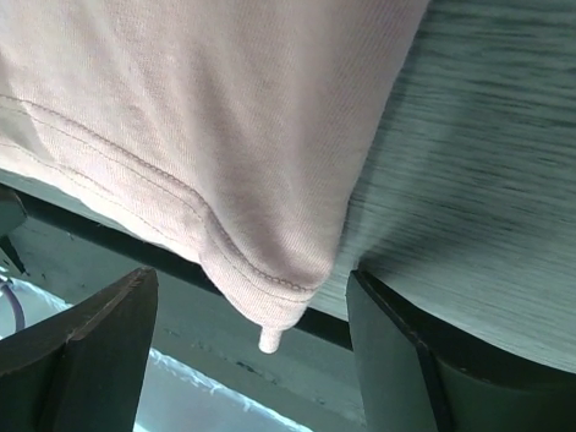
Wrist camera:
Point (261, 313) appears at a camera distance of 6.0 inches.
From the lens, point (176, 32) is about 4.2 inches away.
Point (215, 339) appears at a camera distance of 9.7 inches.
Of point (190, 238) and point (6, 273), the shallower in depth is point (190, 238).
